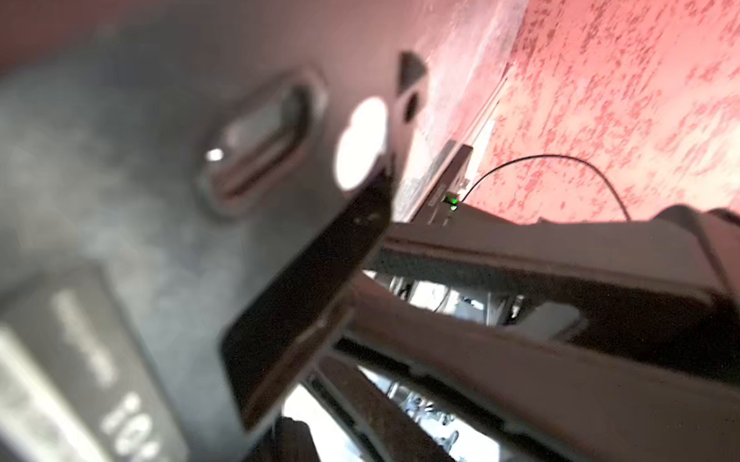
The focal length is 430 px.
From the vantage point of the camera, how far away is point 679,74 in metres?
0.527

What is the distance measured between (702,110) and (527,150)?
0.168 meters

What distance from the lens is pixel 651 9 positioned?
505mm

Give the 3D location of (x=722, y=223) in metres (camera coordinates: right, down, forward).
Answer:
(0.076, -0.002, 0.116)

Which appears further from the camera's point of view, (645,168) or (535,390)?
(645,168)

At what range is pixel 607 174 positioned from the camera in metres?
0.604

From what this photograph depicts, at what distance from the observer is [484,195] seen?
0.678 metres

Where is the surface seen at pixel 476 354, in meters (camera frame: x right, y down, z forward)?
(0.016, 0.018, 0.076)

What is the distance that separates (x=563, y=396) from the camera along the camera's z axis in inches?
2.88

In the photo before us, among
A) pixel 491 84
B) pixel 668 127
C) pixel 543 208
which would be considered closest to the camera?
pixel 491 84

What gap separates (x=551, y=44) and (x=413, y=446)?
0.550 meters

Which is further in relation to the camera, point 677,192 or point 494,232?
point 677,192

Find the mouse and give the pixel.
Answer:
(67,249)

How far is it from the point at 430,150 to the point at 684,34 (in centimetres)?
38.3

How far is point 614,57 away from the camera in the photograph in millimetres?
537

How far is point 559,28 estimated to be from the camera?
53.9 centimetres

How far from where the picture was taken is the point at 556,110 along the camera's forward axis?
58.5 cm

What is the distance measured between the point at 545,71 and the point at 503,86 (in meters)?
0.049
